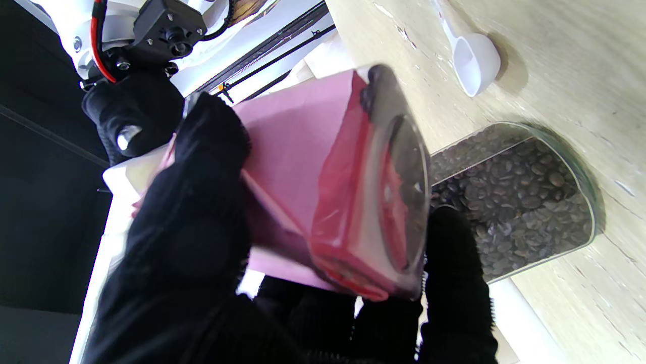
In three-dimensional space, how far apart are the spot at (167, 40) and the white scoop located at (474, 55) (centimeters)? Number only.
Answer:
23.4
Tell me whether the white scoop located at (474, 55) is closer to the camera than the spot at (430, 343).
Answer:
no
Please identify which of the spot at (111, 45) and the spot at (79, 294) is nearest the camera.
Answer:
spot at (111, 45)
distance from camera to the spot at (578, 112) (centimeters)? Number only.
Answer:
17.0
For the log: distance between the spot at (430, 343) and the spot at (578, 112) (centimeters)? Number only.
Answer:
17.6
